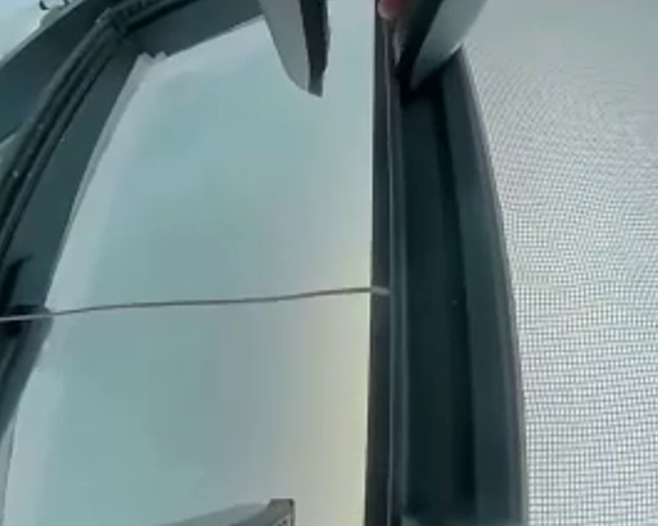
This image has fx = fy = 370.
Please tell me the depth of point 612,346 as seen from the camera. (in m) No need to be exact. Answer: Approximately 0.15 m.
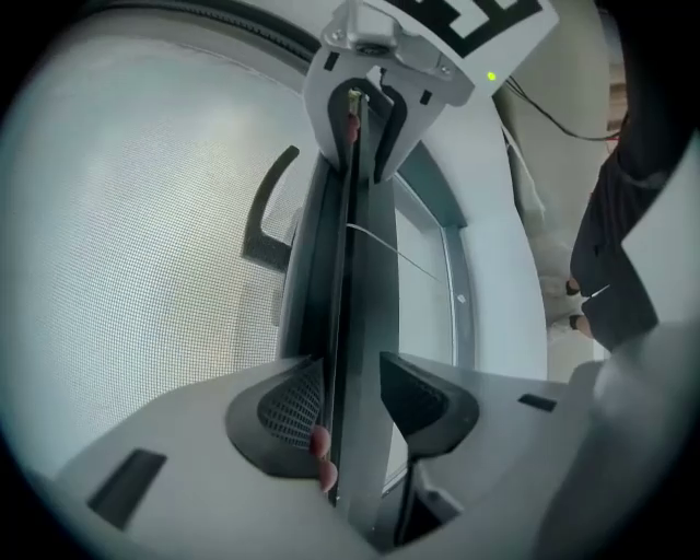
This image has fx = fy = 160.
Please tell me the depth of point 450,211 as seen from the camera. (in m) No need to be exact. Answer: Approximately 0.62 m.
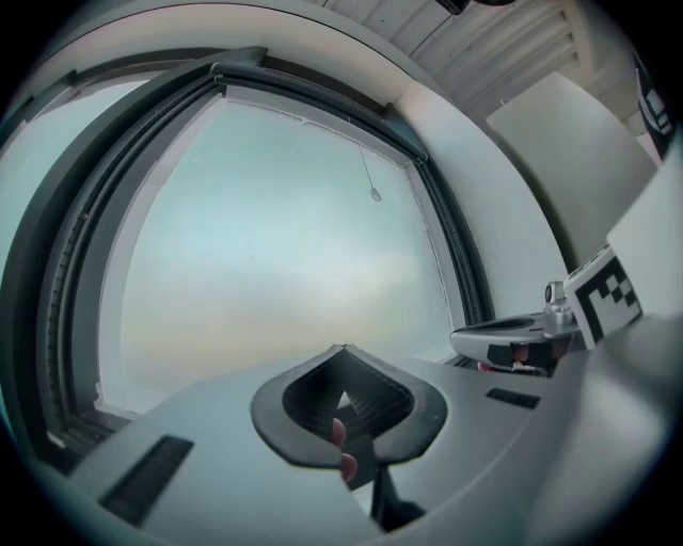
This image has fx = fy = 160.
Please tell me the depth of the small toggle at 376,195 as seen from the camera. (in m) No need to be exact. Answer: Approximately 0.44 m.
